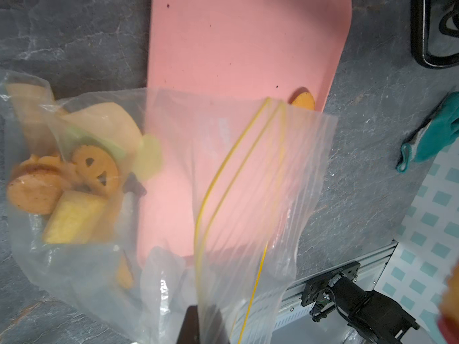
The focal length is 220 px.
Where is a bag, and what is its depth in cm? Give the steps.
Position in the image: (164, 187)
Endpoints: (131, 339), (158, 89)
Span in pixels = sqrt((158 - 131)**2 + (339 - 89)**2) = 251 px
Actual span ~ 27.8 cm
Distance = focal length * actual span / span in pixels = 220 * 27.8 / 251 = 24.4 cm
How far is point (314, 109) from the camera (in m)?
0.282
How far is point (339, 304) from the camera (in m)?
0.498
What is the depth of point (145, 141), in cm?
19.9
